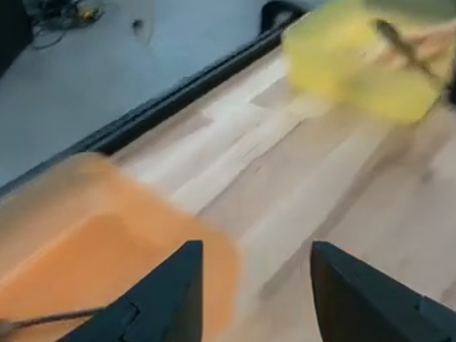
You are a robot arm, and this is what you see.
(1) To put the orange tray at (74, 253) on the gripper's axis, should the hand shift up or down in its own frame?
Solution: down
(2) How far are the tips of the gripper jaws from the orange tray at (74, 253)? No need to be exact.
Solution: about 0.32 meters
